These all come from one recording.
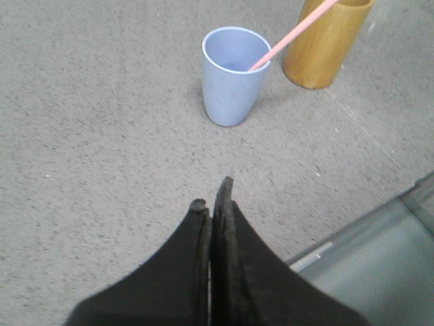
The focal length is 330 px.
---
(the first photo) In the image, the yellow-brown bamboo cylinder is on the right.
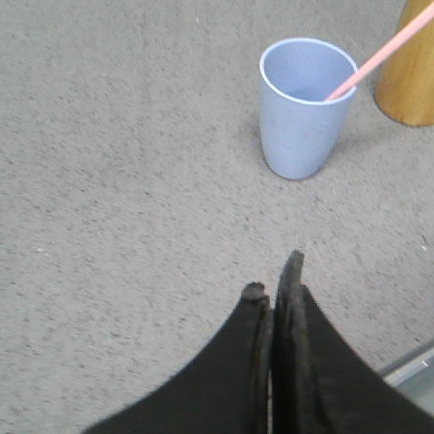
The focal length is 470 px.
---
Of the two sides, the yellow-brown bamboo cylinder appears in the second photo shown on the right.
